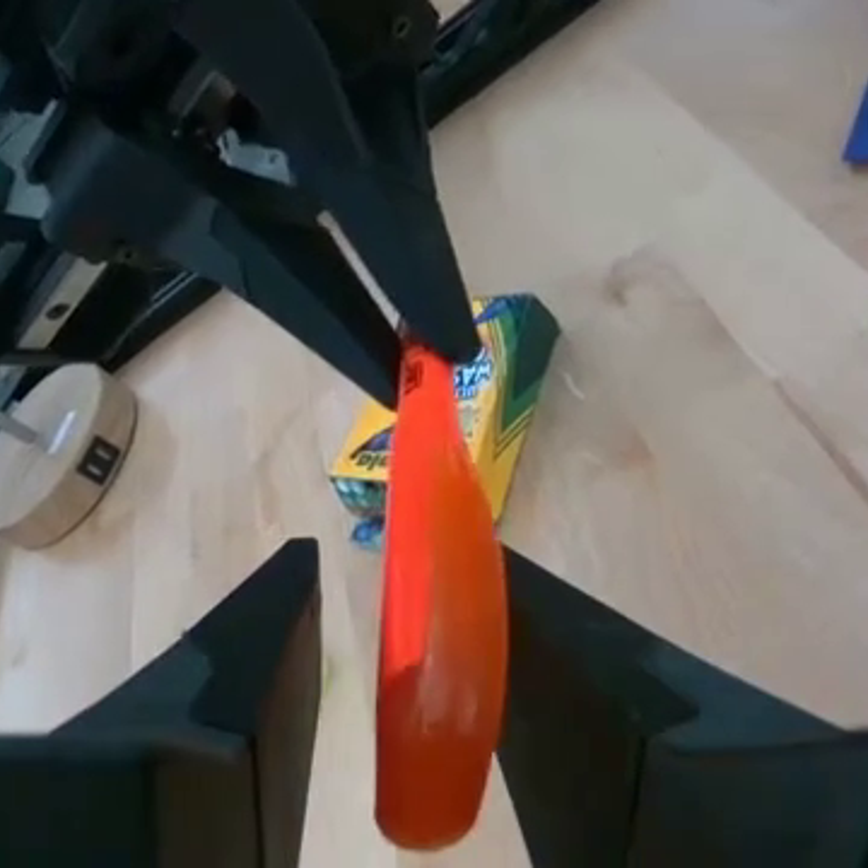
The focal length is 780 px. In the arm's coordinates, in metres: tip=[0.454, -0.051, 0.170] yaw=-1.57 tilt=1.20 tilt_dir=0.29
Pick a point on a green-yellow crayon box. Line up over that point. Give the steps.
Green-yellow crayon box: at (497, 384)
Going straight down, the gripper lands at: (745, 859)
Offset right in the picture ≈ -0.026 m
Offset up in the picture ≈ 0.176 m
Picture right, in the arm's axes = (cos(yaw), sin(yaw)) = (cos(-1.57), sin(-1.57)) = (0.001, -1.000)
Picture up, in the arm's axes = (-sin(yaw), cos(yaw)) = (1.000, 0.001)
Move = offset right · picture right + offset up · picture up = -0.026 · (0.001, -1.000) + 0.176 · (1.000, 0.001) = (0.176, 0.026) m
Goal = tip + move = (0.454, -0.051) + (0.176, 0.026) = (0.630, -0.025) m
Length of the move = √(0.176² + 0.026²) = 0.178 m
Lined up before moving (within 0.02 m)? 0.178 ≥ 0.02, so no
